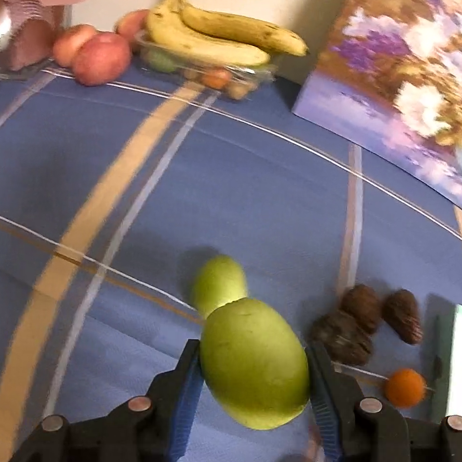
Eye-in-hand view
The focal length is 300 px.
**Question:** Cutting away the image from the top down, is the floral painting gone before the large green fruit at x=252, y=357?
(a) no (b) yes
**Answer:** b

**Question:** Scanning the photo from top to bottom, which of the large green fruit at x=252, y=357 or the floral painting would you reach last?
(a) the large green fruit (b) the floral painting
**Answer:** a

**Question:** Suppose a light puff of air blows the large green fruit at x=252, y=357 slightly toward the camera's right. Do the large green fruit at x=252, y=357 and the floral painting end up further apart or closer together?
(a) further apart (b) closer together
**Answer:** b

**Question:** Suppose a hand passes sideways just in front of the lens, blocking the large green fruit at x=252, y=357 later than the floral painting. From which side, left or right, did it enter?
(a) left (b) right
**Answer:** b

